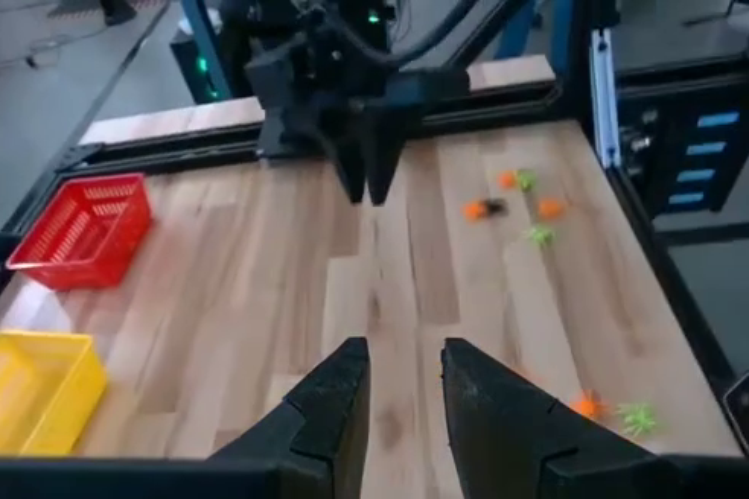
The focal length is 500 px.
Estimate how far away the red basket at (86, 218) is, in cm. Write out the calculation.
Real size ≈ 15.7 cm
Edge pixels: (55, 289), (112, 176)
Size in the image = sqrt((112 - 55)^2 + (289 - 176)^2) = 127 px
Distance = focal length * real size / size in the image = 500 * 15.7 / 127 = 61.8 cm
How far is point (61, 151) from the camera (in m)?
2.629
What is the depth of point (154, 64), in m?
3.186
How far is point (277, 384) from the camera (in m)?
0.450
